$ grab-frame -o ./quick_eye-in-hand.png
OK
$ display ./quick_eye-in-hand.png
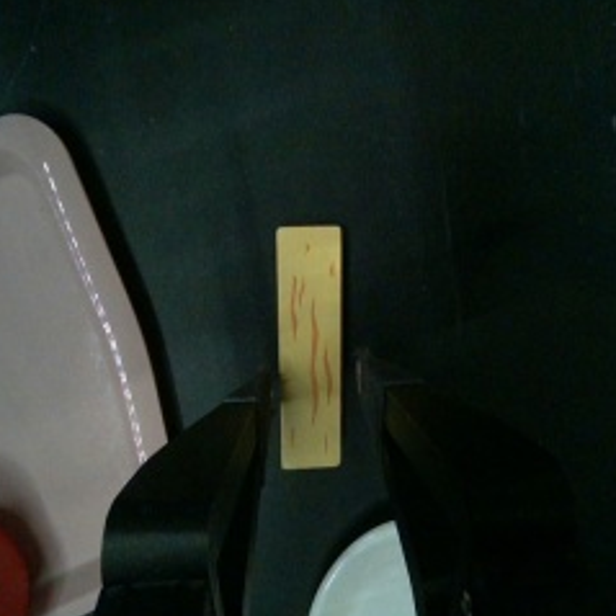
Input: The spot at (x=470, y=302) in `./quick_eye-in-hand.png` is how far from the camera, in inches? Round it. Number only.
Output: 7
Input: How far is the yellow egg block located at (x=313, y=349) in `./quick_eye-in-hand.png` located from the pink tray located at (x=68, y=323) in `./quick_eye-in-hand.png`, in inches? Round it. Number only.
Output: 4
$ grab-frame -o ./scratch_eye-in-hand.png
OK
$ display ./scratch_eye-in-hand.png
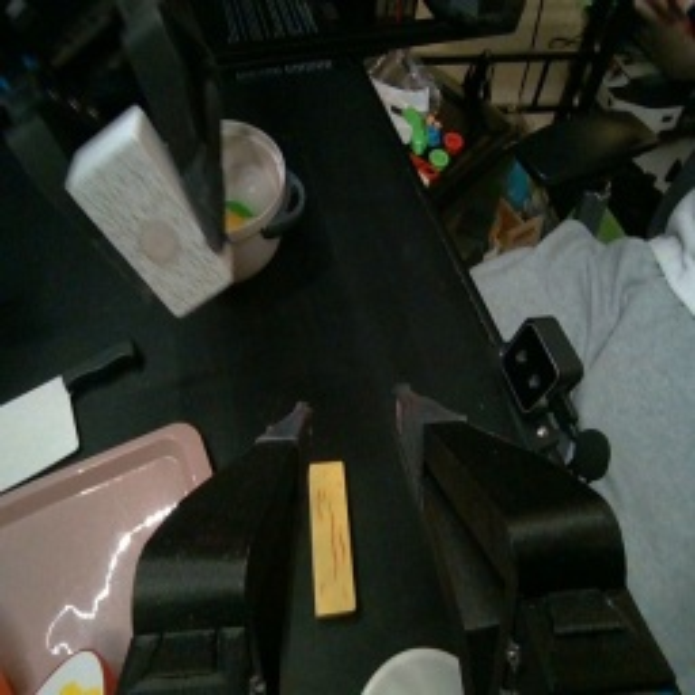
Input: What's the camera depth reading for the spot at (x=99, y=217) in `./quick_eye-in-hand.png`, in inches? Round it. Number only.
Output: 7
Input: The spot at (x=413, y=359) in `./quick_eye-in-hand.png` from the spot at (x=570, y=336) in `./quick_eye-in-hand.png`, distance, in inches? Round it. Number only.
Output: 3
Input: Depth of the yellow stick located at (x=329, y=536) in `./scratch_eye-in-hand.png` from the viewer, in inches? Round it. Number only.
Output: 11
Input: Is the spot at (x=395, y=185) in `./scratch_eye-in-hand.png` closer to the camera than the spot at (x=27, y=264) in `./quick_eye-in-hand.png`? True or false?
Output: false
